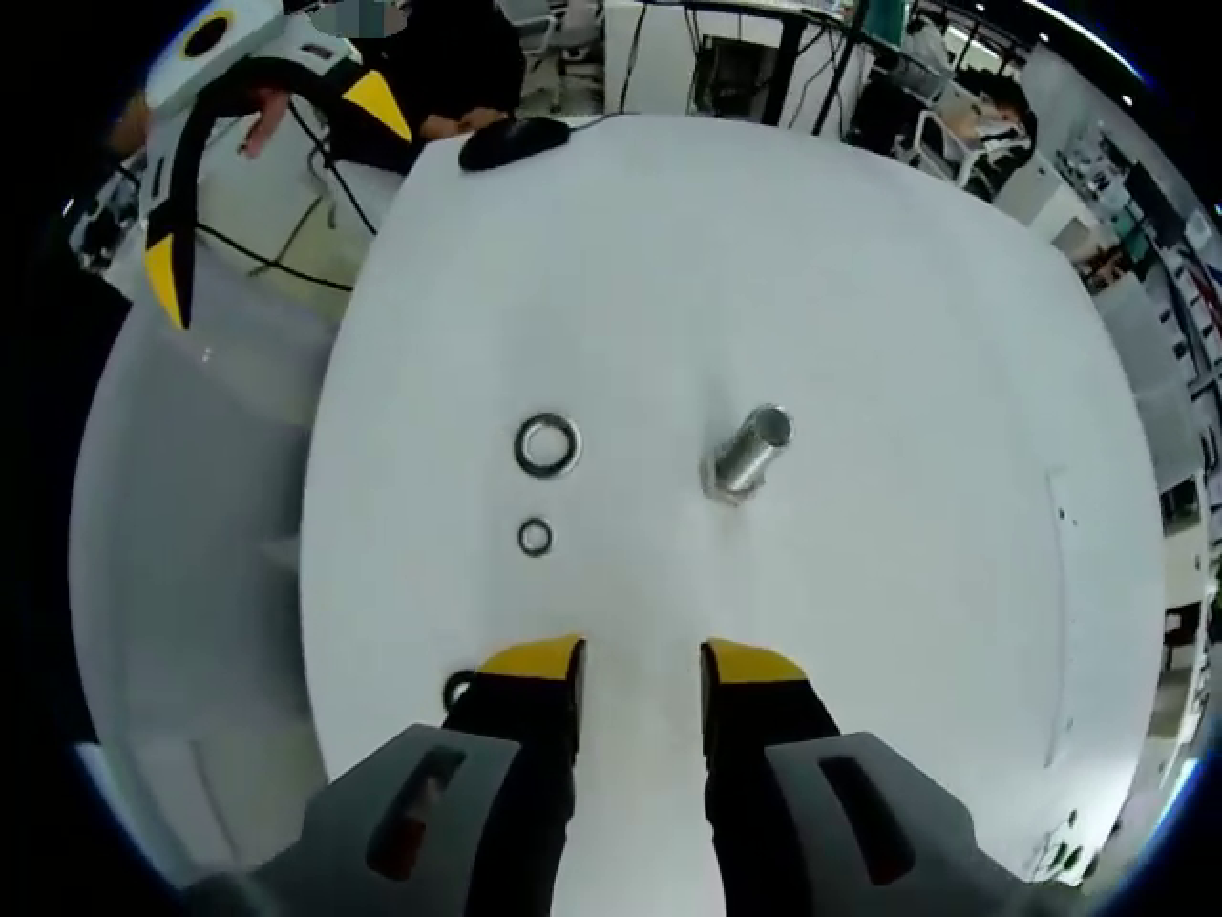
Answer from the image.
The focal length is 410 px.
### How much jaw opening does the small washer at (x=545, y=421) require? I need it in cm.
3.5 cm

